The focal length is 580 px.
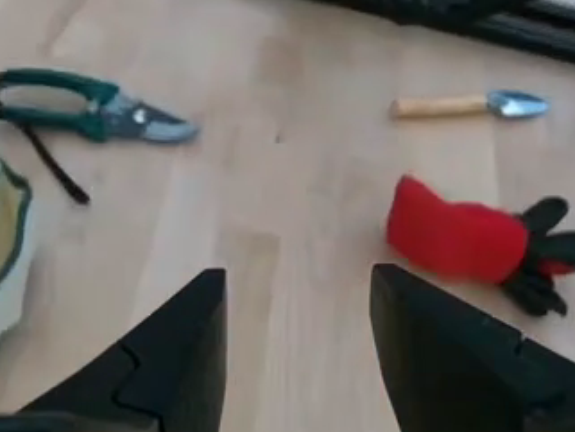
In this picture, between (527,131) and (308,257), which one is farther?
(527,131)

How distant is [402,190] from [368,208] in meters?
0.056

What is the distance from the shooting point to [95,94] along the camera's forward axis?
1.477 feet

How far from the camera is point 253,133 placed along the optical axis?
1.609ft

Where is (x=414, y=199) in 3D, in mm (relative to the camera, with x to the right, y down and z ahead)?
(89, -12, 421)

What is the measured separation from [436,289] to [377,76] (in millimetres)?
492

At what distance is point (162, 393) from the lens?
62 mm

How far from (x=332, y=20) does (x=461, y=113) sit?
0.158m

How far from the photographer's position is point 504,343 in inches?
2.99

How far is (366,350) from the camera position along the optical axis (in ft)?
1.374

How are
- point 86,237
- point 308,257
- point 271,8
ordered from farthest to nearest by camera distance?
point 271,8, point 308,257, point 86,237

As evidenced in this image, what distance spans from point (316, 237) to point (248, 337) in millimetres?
98

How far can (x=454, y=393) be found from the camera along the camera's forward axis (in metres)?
0.076

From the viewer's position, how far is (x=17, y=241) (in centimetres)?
29.1

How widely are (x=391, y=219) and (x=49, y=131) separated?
0.903 feet

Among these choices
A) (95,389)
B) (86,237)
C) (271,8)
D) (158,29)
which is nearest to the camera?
(95,389)

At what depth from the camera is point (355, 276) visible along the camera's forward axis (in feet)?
1.460

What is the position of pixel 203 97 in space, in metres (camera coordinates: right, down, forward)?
(-0.074, -0.103, 0.497)

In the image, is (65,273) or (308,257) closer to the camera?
(65,273)

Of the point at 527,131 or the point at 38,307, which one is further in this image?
the point at 527,131

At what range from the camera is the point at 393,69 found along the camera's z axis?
1.865 ft

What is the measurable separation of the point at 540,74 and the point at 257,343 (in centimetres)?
42.5

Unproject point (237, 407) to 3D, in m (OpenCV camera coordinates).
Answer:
(-0.033, 0.123, 0.378)
